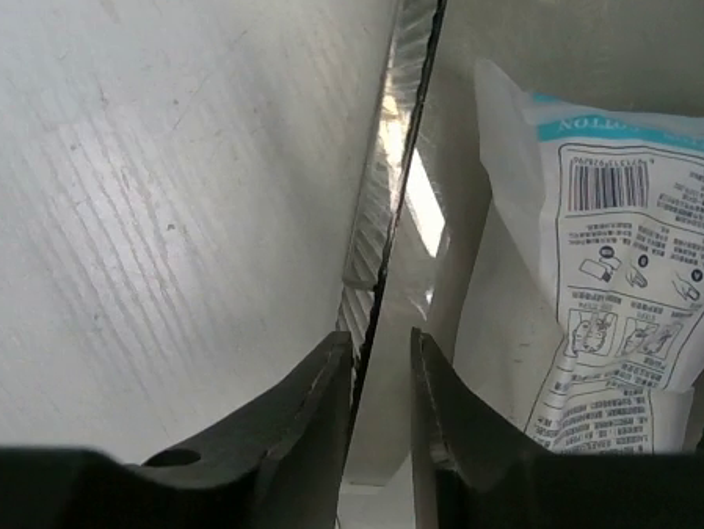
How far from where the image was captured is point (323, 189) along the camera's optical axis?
0.597ft

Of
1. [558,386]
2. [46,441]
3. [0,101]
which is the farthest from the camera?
[46,441]

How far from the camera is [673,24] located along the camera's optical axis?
181 millimetres

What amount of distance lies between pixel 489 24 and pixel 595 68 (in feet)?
0.118

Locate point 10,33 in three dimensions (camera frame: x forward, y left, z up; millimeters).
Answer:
(164, 86, 58)

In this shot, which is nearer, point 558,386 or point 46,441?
point 558,386

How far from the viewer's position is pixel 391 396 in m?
0.198

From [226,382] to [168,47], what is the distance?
98mm

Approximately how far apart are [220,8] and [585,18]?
0.344 ft

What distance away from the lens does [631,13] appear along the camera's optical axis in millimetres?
179

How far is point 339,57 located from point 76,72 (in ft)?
0.228

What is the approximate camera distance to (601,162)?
0.143 m

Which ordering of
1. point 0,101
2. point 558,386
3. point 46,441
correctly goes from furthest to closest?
point 46,441 > point 0,101 > point 558,386

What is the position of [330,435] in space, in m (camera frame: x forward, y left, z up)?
(0.104, 0.004, -0.029)

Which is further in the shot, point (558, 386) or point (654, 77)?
point (654, 77)

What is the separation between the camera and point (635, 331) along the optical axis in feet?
0.481

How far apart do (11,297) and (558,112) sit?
15.7 cm

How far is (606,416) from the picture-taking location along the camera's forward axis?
0.151 metres

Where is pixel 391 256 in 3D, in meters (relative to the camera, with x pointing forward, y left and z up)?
(0.186, -0.012, 0.002)

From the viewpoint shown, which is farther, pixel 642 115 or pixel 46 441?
pixel 46 441

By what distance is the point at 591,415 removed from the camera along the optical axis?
0.149 metres

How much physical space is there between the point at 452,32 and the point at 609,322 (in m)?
0.092

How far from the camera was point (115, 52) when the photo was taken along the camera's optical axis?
0.167 meters
